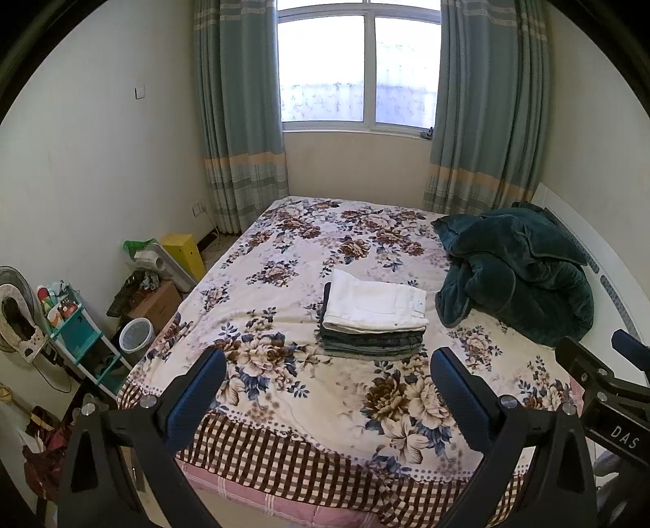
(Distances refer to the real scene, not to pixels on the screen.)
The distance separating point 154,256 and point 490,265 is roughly 1.80 m.
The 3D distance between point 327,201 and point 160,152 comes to 1.37 m.
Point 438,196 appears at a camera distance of 1.63 m.
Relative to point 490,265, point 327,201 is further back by 0.90 m.
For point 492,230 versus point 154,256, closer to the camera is point 492,230.
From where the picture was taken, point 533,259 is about 0.77 m away.
